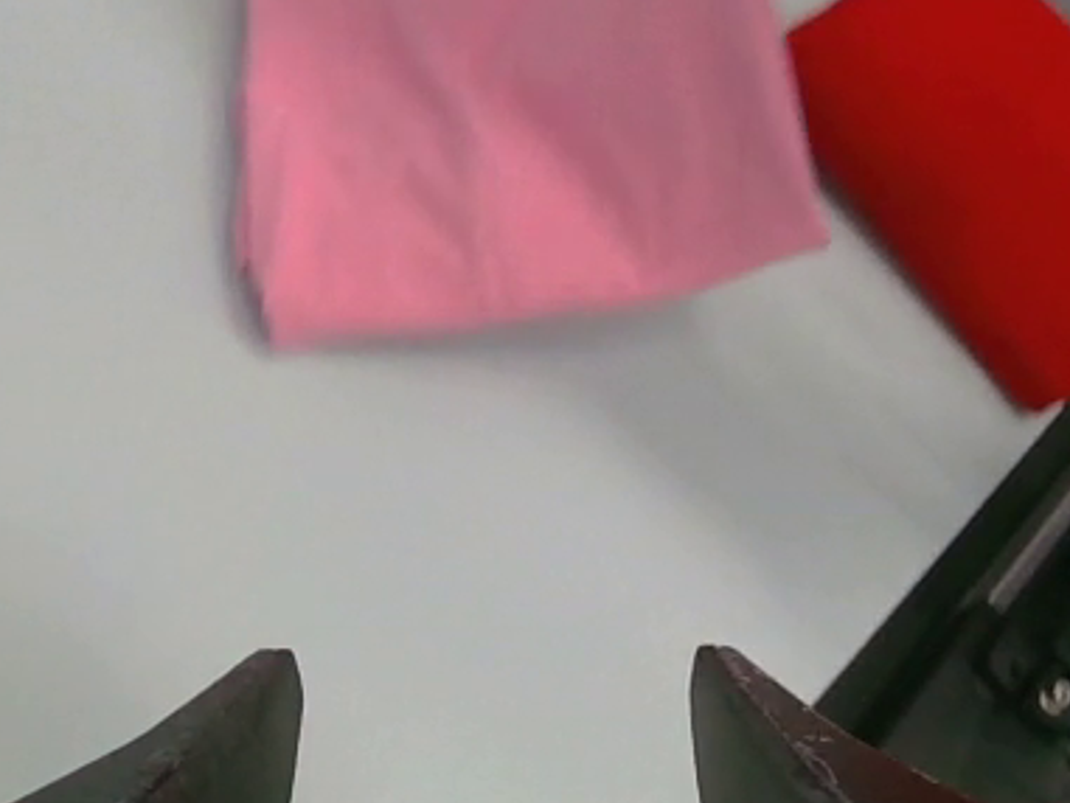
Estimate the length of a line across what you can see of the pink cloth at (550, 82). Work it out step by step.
Physical size ~ 21.5 cm
Opposite edges: (245, 113), (785, 59)
Apparent size = sqrt((785 - 245)**2 + (113 - 59)**2) = 543 px
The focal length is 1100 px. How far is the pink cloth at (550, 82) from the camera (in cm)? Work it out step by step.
Depth = focal length * physical size / apparent size = 1100 * 21.5 / 543 = 43.6 cm
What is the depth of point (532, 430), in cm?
46.1
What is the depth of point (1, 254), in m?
0.416
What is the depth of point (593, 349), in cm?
48.2
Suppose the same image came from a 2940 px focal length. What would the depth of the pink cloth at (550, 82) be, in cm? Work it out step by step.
Depth = focal length * physical size / apparent size = 2940 * 21.5 / 543 = 116.4 cm
